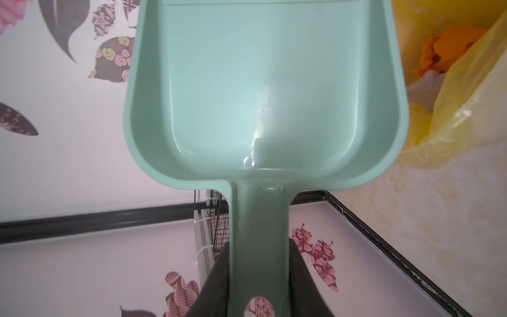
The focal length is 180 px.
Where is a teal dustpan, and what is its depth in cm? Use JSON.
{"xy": [263, 90], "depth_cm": 11.5}
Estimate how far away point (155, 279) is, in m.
0.355
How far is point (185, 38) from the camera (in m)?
0.118
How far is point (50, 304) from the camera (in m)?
0.292
